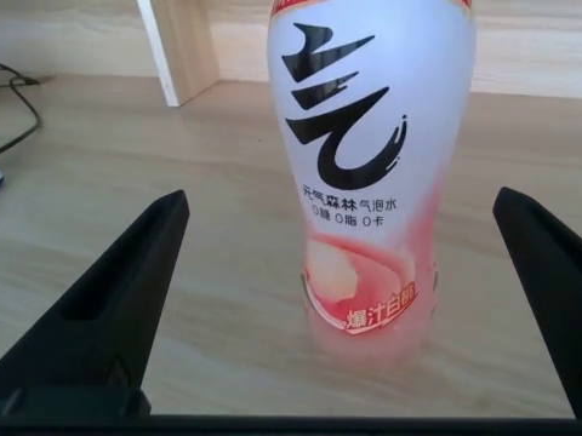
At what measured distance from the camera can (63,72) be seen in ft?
2.391

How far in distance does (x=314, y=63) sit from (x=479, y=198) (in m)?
0.253

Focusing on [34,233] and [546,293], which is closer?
[546,293]

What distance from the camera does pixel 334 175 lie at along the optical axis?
0.386 ft

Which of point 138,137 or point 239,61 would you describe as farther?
point 239,61

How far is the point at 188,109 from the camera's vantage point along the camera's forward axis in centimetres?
51.4

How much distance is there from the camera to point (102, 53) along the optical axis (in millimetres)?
665

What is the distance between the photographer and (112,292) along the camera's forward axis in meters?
0.086

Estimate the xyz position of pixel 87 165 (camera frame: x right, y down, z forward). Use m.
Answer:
(-0.207, -0.054, 0.419)

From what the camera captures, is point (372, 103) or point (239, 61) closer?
point (372, 103)

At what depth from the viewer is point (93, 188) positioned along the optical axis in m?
0.381

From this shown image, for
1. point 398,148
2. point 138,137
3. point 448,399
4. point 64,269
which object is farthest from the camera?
point 138,137

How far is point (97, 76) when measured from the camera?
684 mm

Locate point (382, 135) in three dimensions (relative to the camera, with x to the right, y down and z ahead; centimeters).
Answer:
(2.5, -2.2, 10.4)

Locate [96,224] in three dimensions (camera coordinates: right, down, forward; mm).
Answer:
(-157, 6, 333)

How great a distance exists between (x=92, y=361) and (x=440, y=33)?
99mm

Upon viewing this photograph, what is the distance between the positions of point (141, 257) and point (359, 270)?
3.27 inches

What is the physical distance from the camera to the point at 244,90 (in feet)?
1.799

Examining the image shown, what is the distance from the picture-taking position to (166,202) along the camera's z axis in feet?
0.366

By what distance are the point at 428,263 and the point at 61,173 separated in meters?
0.385

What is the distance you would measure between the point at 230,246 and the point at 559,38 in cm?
39.5

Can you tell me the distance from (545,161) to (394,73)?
311 millimetres

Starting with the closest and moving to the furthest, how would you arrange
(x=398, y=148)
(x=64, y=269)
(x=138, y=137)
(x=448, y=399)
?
(x=398, y=148)
(x=448, y=399)
(x=64, y=269)
(x=138, y=137)
